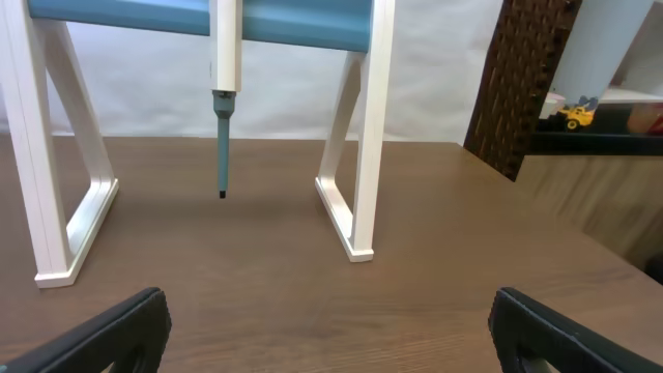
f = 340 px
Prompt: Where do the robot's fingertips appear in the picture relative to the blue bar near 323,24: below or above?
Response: Below

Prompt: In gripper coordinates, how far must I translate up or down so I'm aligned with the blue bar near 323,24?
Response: Up: 0.063 meters

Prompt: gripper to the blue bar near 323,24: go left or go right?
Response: Left

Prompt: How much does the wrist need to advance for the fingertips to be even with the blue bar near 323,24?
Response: 0.260 meters

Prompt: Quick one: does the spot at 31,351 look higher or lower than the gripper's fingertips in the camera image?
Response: Lower

